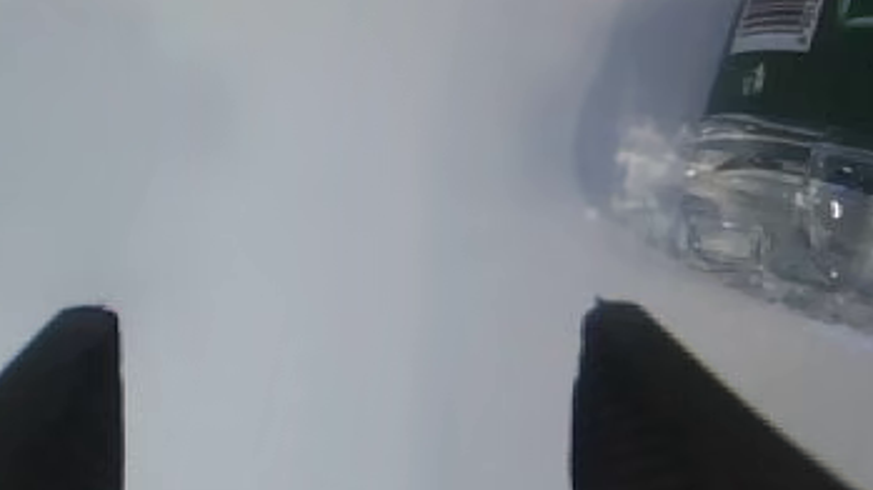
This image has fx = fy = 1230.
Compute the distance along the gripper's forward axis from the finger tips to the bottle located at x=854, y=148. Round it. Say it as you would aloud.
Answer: eleven centimetres
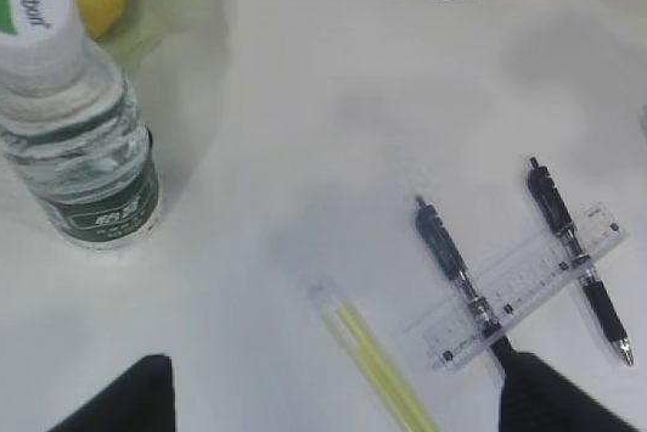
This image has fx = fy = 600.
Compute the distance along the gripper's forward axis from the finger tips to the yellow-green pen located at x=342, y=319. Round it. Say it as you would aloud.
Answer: twenty-one centimetres
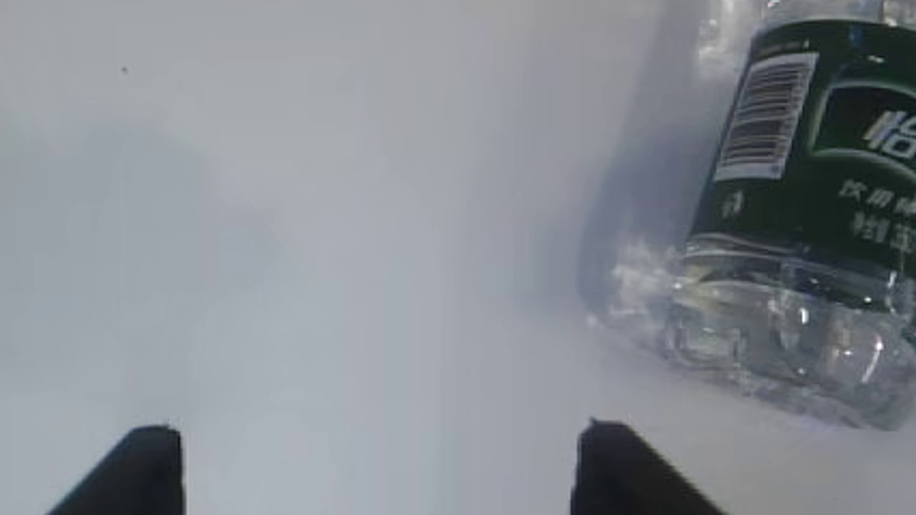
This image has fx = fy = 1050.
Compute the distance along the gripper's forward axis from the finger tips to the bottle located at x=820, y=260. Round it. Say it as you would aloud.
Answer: eleven centimetres
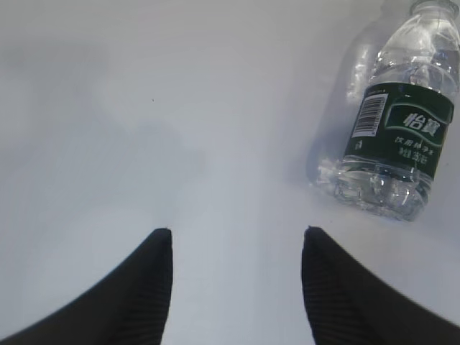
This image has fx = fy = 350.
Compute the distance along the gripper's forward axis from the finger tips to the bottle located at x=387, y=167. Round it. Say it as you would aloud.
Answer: eleven centimetres
